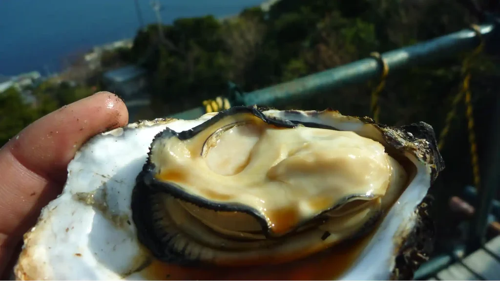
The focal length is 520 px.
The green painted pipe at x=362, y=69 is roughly 3.9 cm across.
